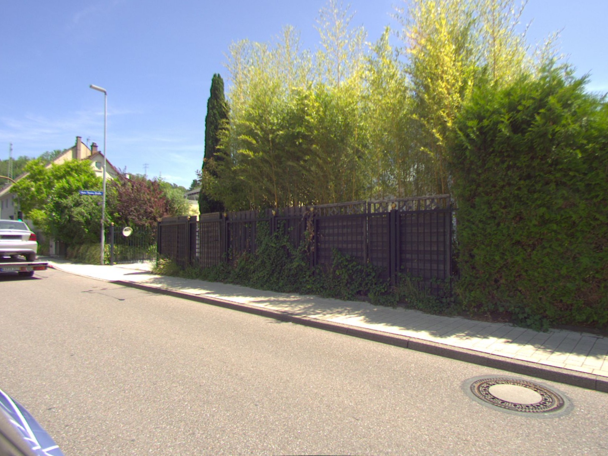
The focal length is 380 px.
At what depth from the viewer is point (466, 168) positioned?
6163mm

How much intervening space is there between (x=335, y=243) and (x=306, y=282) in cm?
113

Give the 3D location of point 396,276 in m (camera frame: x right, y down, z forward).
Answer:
(1.77, 0.91, 7.17)

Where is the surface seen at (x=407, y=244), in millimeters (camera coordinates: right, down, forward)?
(1973, 313, 7095)

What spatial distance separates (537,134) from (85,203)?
2100 cm

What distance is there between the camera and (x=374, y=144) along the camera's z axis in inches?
331

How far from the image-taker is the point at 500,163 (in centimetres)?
559

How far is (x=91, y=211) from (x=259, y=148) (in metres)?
13.7

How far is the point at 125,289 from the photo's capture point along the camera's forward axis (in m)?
10.9

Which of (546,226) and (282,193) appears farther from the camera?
(282,193)

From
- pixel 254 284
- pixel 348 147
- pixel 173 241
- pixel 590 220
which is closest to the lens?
pixel 590 220

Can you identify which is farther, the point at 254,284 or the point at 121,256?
the point at 121,256

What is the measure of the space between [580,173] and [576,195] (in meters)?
0.30

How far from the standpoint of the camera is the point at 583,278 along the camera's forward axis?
4.90 metres

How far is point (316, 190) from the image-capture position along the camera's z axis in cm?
890

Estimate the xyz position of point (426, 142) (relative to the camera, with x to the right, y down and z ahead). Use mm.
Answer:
(2422, -1654, 7405)

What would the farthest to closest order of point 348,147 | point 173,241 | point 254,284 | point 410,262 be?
point 173,241
point 254,284
point 348,147
point 410,262

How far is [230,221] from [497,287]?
7.46m

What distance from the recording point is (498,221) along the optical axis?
565 cm

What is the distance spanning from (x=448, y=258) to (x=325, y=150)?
12.0 feet

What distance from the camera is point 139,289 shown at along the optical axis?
10588 millimetres

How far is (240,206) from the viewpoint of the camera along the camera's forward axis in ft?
36.1

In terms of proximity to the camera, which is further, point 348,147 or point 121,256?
point 121,256
